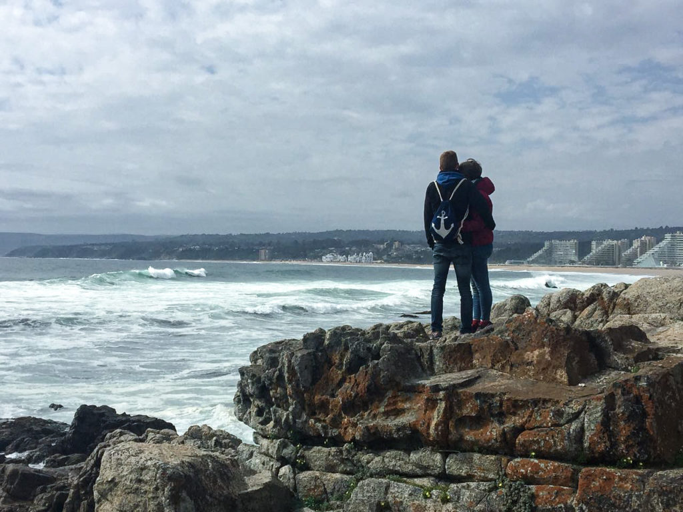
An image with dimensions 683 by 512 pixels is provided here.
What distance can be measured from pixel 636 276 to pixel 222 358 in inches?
2790

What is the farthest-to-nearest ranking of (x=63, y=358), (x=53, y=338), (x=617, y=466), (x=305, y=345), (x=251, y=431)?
(x=53, y=338) > (x=63, y=358) > (x=251, y=431) > (x=305, y=345) > (x=617, y=466)

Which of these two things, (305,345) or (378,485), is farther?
(305,345)

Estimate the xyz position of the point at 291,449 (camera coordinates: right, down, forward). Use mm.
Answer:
(-474, 1840, 5965)

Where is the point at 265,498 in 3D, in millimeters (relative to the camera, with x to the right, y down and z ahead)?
(-621, 1990, 5137)

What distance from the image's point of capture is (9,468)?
692cm

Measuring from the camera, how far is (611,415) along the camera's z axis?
14.6 ft

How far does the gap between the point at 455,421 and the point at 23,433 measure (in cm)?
700

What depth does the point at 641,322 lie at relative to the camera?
312 inches

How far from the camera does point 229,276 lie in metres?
73.0

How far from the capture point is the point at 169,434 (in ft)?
21.3

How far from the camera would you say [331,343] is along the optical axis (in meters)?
6.21

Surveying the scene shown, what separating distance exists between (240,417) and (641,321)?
515 cm

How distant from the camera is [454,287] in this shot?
48969 mm

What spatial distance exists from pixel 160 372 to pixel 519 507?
36.3ft

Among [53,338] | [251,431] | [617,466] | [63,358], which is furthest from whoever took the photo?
[53,338]

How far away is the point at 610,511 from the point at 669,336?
3.32 m

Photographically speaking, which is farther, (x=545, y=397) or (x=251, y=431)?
(x=251, y=431)

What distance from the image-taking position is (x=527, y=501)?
14.6 ft

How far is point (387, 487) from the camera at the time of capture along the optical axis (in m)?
5.10

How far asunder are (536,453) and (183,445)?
3.05 m

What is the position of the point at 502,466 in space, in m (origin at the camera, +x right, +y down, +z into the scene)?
(1.22, 1.59, 4.73)
